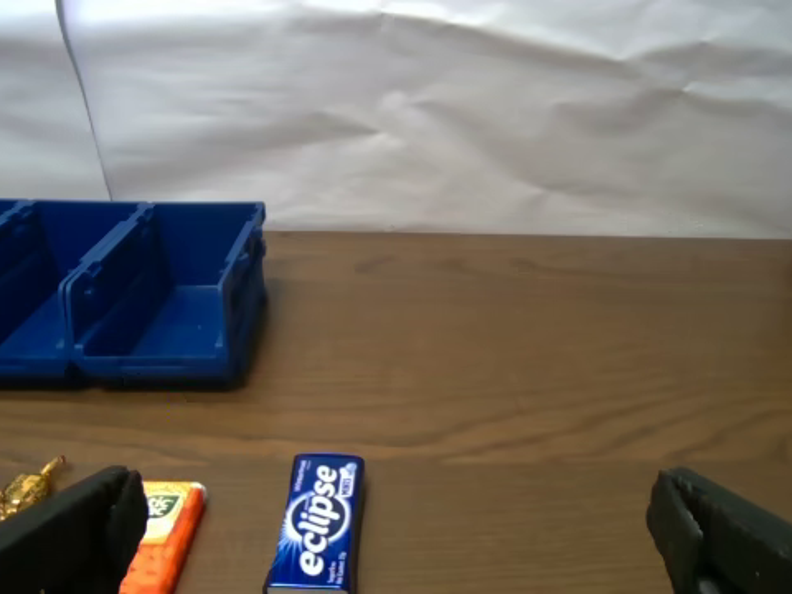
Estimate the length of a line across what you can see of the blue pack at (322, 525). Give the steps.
Real span ≈ 3.7 cm
Edges: (282, 521), (359, 529)
Span in pixels = √((359 - 282)² + (529 - 521)²) = 77 px
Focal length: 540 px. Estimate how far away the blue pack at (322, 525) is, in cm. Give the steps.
Distance = focal length × real span / span in pixels = 540 × 3.7 / 77 = 25.9 cm
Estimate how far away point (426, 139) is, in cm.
56.9
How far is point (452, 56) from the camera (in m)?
0.528
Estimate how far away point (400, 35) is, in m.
0.517
